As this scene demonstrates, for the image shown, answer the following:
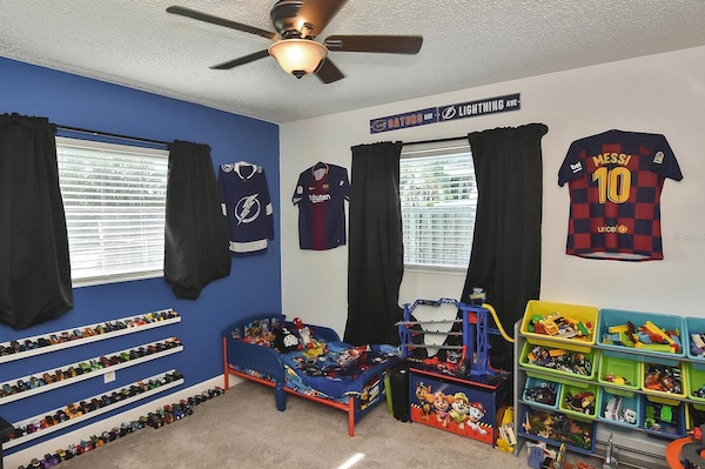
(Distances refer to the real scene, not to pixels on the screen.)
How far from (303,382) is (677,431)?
2220 millimetres

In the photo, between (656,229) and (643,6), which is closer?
(643,6)

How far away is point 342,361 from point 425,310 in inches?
30.7

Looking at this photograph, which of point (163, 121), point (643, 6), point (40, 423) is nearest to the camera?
point (643, 6)

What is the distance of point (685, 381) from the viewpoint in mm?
2153

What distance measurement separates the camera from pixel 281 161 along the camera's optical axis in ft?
13.3

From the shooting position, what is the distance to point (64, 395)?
256 cm

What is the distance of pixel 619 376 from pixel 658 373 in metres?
0.19

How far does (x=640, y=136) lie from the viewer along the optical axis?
2.48m

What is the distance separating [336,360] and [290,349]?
413mm

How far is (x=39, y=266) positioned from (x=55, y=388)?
0.77 m

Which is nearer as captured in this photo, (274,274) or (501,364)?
(501,364)

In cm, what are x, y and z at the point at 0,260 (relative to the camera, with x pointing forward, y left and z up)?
(226, 198, -15)

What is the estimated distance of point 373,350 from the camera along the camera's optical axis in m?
3.38

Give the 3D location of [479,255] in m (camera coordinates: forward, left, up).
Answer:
(3.02, -0.94, -0.16)

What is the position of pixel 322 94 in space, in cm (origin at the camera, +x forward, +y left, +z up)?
(311, 23, 107)

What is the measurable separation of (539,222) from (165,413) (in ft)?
9.81

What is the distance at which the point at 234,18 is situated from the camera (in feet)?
6.33

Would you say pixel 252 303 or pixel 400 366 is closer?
pixel 400 366

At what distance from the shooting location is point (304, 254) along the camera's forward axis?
3960 mm

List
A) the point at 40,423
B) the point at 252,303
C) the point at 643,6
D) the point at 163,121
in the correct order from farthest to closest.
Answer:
the point at 252,303 > the point at 163,121 > the point at 40,423 > the point at 643,6

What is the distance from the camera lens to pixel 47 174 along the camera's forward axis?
95.3 inches

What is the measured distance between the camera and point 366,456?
250 centimetres
